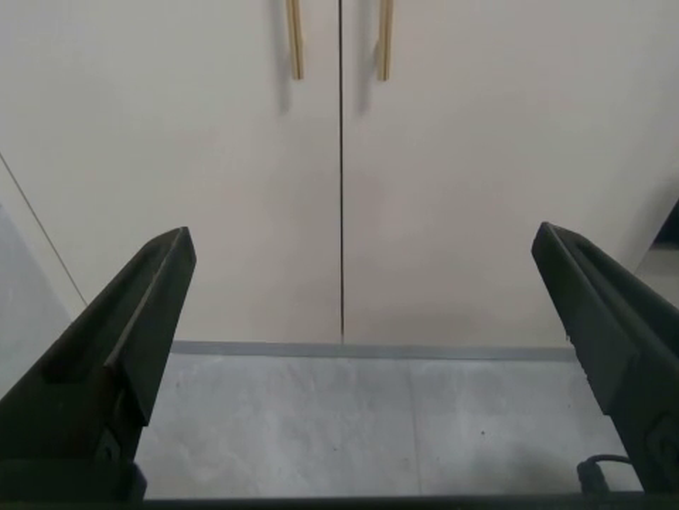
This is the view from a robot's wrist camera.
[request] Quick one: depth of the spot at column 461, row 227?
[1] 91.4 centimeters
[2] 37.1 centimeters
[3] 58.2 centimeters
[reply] 3
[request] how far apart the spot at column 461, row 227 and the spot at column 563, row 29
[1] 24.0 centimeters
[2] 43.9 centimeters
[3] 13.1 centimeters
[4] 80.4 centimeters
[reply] 1
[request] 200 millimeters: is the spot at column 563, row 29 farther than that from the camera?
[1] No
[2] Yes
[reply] 2
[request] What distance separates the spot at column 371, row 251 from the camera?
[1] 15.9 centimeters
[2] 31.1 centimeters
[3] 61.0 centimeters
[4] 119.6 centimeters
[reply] 3
